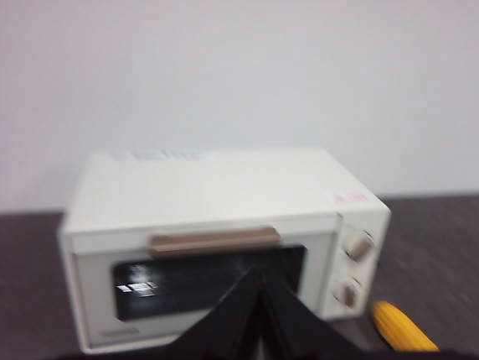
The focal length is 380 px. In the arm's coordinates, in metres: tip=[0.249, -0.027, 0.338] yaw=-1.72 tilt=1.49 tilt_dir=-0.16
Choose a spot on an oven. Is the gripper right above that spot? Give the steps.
Oven: at (211, 218)
Going straight down, the gripper lands: below the image
Gap right in the image ~ -0.042 m
Gap up in the image ~ 0.254 m
Image right, in the arm's axes = (cos(yaw), sin(yaw)) = (cos(-1.72), sin(-1.72)) = (-0.149, -0.989)
Image up, in the arm's axes = (-sin(yaw), cos(yaw)) = (0.989, -0.149)
Move = gap right * image right + gap up * image up = -0.042 * (-0.149, -0.989) + 0.254 * (0.989, -0.149) = (0.257, 0.004) m
Goal = tip + move = (0.249, -0.027) + (0.257, 0.004) = (0.506, -0.023) m
Distance to move = sqrt(0.257**2 + 0.004**2) = 0.257 m
Lined up (within 0.02 m)? 0.257 >= 0.02, so no
